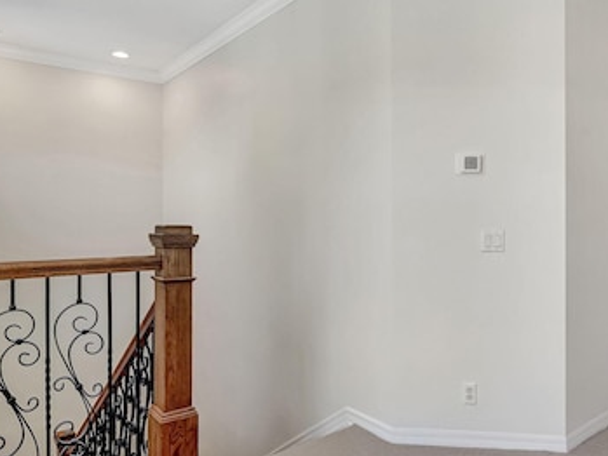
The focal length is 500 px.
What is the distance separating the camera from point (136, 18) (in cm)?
383

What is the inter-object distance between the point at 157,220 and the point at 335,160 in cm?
295

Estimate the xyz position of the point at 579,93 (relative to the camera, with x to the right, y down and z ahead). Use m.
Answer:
(1.40, -0.69, 2.48)

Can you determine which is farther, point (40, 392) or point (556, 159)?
point (40, 392)

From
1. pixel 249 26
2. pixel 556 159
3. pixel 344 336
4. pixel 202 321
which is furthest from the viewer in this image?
pixel 202 321

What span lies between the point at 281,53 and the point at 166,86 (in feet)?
7.54

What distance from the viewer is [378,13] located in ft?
8.42

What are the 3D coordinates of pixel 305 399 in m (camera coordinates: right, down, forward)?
(0.01, 1.07, 3.12)

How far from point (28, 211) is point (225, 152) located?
199 cm

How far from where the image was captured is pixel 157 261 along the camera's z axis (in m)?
1.97

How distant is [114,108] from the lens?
5012mm

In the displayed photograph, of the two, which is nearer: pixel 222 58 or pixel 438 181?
pixel 438 181

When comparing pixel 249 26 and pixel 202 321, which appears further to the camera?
pixel 202 321

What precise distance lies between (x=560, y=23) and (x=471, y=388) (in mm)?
1848

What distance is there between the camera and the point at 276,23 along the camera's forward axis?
133 inches

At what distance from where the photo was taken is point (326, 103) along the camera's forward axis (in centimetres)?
292

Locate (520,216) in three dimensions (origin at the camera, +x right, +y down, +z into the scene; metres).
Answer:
(1.07, -0.06, 2.44)

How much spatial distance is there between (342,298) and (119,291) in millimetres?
2999

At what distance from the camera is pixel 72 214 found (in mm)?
4796

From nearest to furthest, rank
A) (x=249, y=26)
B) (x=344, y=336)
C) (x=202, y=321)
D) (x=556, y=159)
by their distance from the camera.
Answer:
1. (x=556, y=159)
2. (x=344, y=336)
3. (x=249, y=26)
4. (x=202, y=321)

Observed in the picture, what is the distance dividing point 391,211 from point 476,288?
57cm

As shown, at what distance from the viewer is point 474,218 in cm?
246

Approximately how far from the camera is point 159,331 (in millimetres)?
1992
